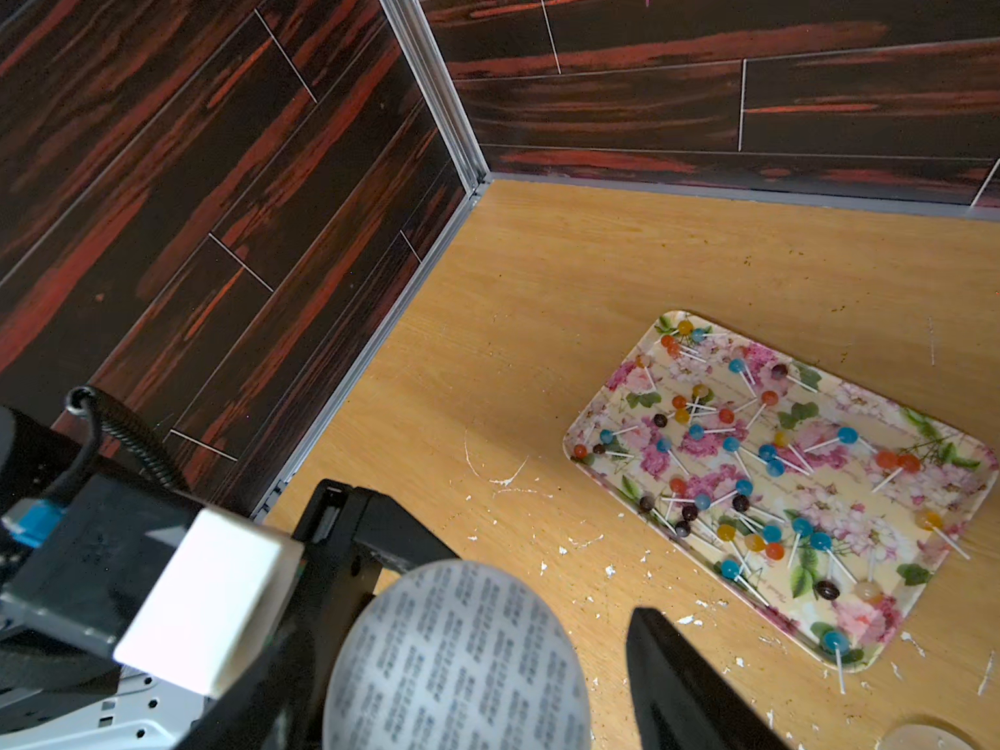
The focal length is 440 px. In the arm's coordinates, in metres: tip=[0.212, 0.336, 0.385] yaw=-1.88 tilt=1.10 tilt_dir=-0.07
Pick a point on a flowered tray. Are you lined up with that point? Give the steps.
Flowered tray: pixel (887, 546)
Where the gripper would land if lowered vertically: (466, 636)
Error right in the picture ≈ 0.205 m
Error up in the picture ≈ 0.087 m
Picture right, in the arm's axes = (cos(yaw), sin(yaw)) = (cos(-1.88), sin(-1.88)) = (-0.304, -0.953)
Picture up, in the arm's axes = (-sin(yaw), cos(yaw)) = (0.953, -0.304)
Move = error right · picture right + error up · picture up = 0.205 · (-0.304, -0.953) + 0.087 · (0.953, -0.304) = (0.021, -0.222) m
Goal = tip + move = (0.212, 0.336) + (0.021, -0.222) = (0.233, 0.114) m
Distance to move = √(0.021² + (-0.222)²) = 0.223 m
Lined up (within 0.02 m)? 0.223 ≥ 0.02, so no
